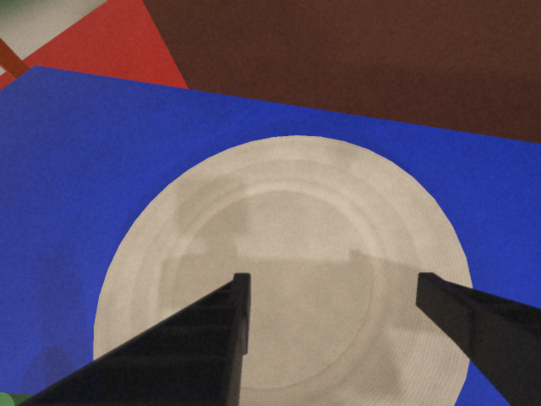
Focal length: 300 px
Which is closer to where the photo was taken from, the spot at pixel column 252, row 20 or the plate at pixel column 308, row 268?
(A) the spot at pixel column 252, row 20
(B) the plate at pixel column 308, row 268
B
Compared with the spot at pixel column 390, row 70, is the spot at pixel column 29, row 236 closer to the camera?
(A) No
(B) Yes
B
In this photo, does the spot at pixel column 492, row 38 lie less than 30 cm from the point the shot was taken from?
(A) No
(B) Yes
A
the spot at pixel column 506, row 112 vs the spot at pixel column 328, row 195, which is further away
(A) the spot at pixel column 328, row 195
(B) the spot at pixel column 506, row 112
B
How far away does the spot at pixel column 342, row 200 sit from the point where this was shot?
(A) 66.6 cm
(B) 40.1 cm
(C) 24.2 cm
(D) 14.6 cm
C
